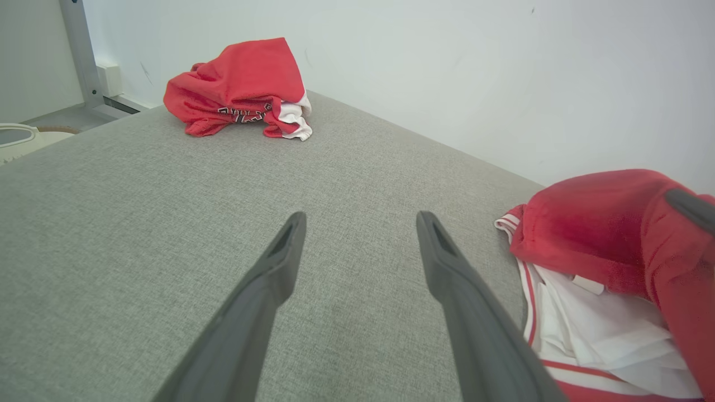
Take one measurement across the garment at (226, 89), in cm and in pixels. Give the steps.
Actual size ≈ 14.8 cm
Edges: (166, 89), (304, 89)
Size in pixels = 304 − 166 = 138 px
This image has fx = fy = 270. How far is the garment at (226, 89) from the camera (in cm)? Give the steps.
Depth = focal length × actual size ÷ size in pixels = 270 × 14.8 ÷ 138 = 29.0 cm
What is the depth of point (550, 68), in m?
0.51
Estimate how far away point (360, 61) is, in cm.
58.4
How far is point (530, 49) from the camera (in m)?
0.50
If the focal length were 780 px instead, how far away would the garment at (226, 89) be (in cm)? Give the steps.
Depth = focal length × actual size ÷ size in pixels = 780 × 14.8 ÷ 138 = 83.7 cm
